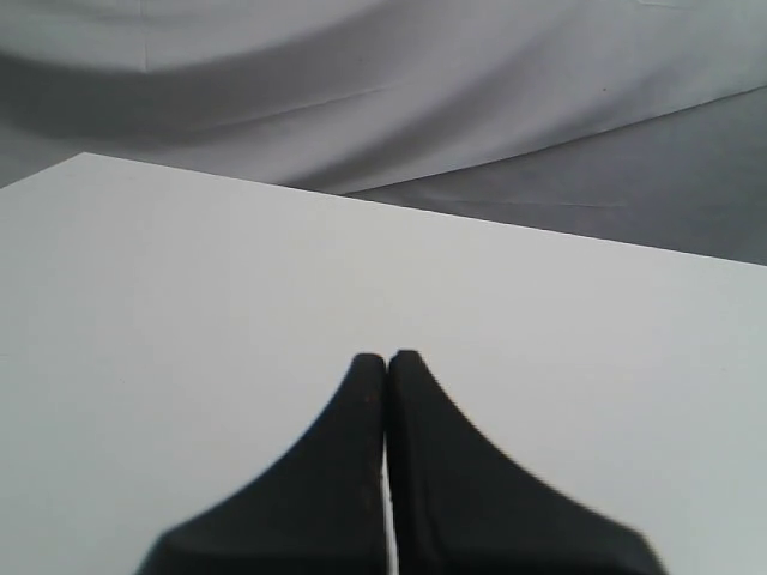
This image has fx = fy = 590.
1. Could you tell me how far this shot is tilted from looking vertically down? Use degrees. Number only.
59
